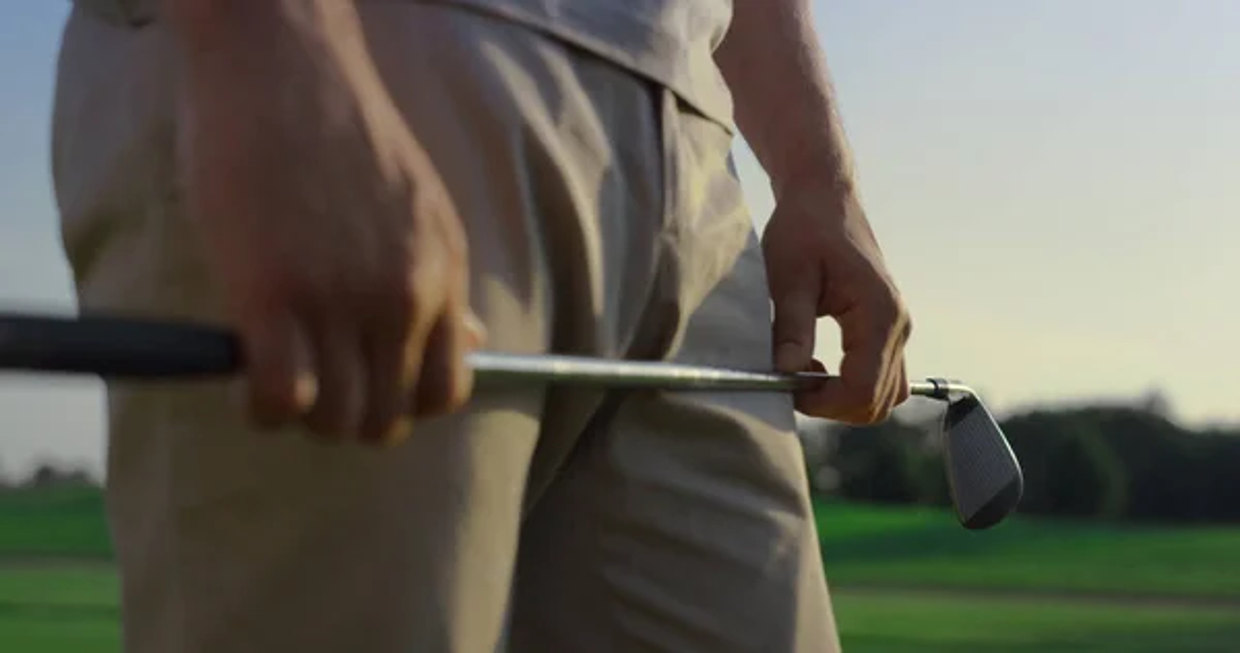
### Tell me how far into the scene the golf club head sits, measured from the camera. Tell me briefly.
The golf club head sits about 147.0 centimetres away.

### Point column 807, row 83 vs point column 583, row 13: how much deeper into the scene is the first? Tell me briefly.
26.4 centimetres, approximately.

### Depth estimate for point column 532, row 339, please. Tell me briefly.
107.2 centimetres from the camera.

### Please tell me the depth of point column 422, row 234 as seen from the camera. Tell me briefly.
Approximately 95.1 centimetres.

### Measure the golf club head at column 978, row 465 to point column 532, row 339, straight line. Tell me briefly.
Approximately 48.0 centimetres.

